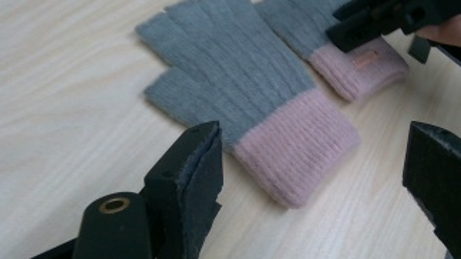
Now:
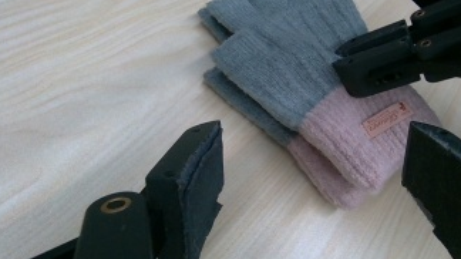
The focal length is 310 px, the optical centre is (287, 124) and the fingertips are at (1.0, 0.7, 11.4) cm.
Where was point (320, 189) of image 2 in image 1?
[268, 191]
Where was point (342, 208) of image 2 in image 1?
[290, 207]
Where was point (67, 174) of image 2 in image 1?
[6, 207]
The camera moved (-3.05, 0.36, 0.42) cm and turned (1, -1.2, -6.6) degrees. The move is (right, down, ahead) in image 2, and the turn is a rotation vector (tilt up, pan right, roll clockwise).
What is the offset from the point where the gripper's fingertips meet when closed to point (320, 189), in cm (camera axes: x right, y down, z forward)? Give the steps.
Same point in image 1: (268, 191)
Lens distortion: small
Corrected for the turn = (268, 191) rotated by (-1, 1.2, 6.6) degrees = (267, 194)
Disparity in x = 267 − 320 = -53 px
Pixels from centre = 267 − 287 = -20 px
Depth = (focal length × move right − pixels from centre × move ahead) ÷ disparity = (310 × (-3.05) − (-20) × 0.42) ÷ (-53) = (-945.5 − (-8.4)) ÷ (-53) = -937.1 ÷ (-53) = 17.7 cm
Right of the camera = (x − centre x) × depth ÷ focal length = (320 − 287) × 17.7 ÷ 310 = 1.9 cm
Down from the camera = (y − centre y) × depth ÷ focal length = (189 − 124) × 17.7 ÷ 310 = 3.7 cm
From the fingertips = (right, down, depth) − fingertips = (1.9, 3.7, 17.7) − (1.0, 0.7, 11.4) = (0.9, 3.0, 6.3) cm
Between the fingers? no
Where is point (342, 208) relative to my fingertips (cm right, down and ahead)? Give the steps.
Same point in image 1: (290, 207)
Lens distortion: small
Corrected for the turn = (290, 207) rotated by (-1, 1.2, 6.6) degrees = (287, 213)
Disparity in x = 287 − 342 = -55 px
Pixels from centre = 287 − 287 = 0 px
Depth = (focal length × move right − pixels from centre × move ahead) ÷ disparity = (310 × (-3.05) − 0 × 0.42) ÷ (-55) = (-945.5 − 0) ÷ (-55) = -945.5 ÷ (-55) = 17.2 cm
Right of the camera = (x − centre x) × depth ÷ focal length = (342 − 287) × 17.2 ÷ 310 = 3.1 cm
Down from the camera = (y − centre y) × depth ÷ focal length = (208 − 124) × 17.2 ÷ 310 = 4.7 cm
From the fingertips = (right, down, depth) − fingertips = (3.1, 4.7, 17.2) − (1.0, 0.7, 11.4) = (2.1, 4.0, 5.8) cm
Between the fingers? no
